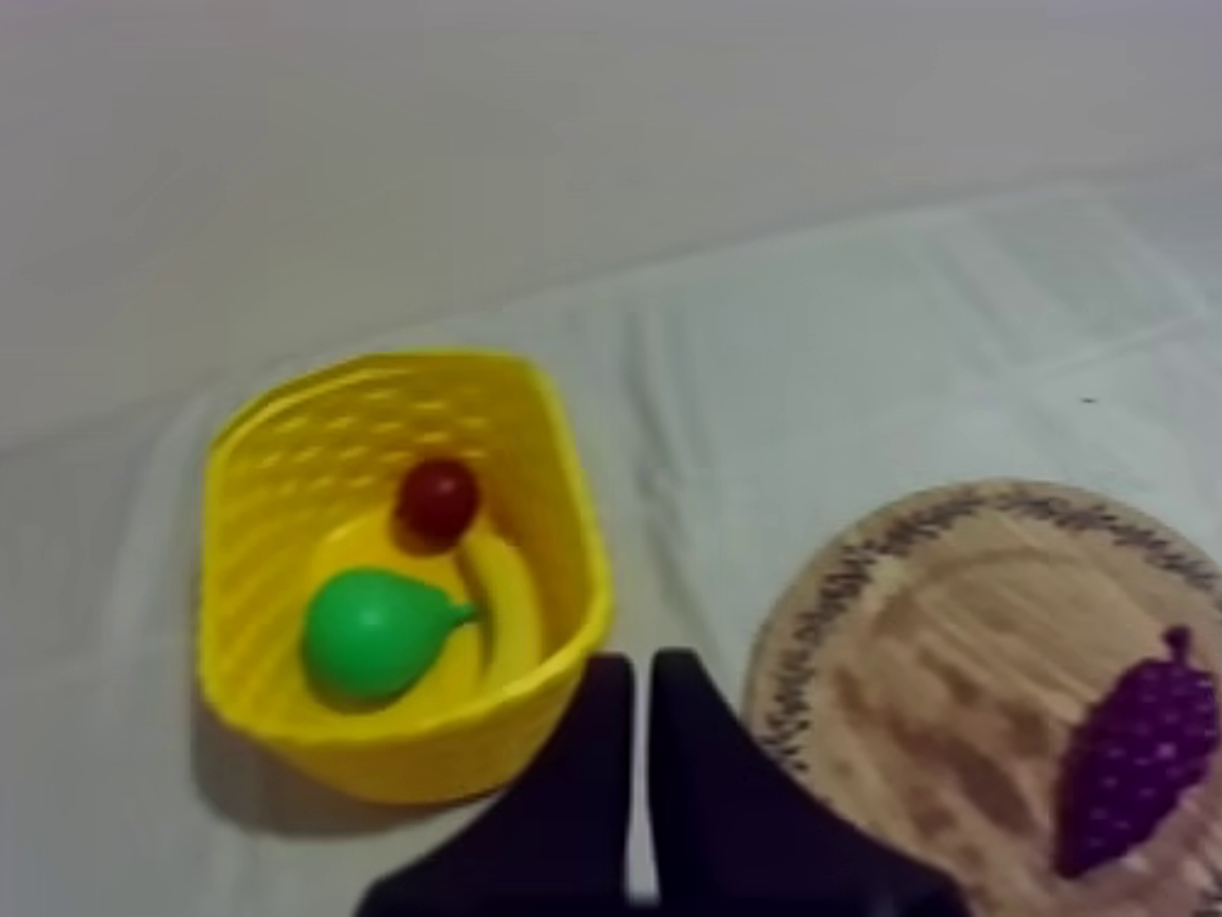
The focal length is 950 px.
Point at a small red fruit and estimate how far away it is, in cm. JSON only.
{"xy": [440, 496], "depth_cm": 52.7}
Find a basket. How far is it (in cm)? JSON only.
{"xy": [413, 747], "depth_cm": 38.4}
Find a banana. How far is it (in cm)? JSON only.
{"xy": [510, 586], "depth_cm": 50.7}
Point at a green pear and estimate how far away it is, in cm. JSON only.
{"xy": [376, 632], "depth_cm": 44.7}
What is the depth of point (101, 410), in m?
0.662
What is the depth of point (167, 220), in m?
0.578
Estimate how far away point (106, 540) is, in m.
0.608
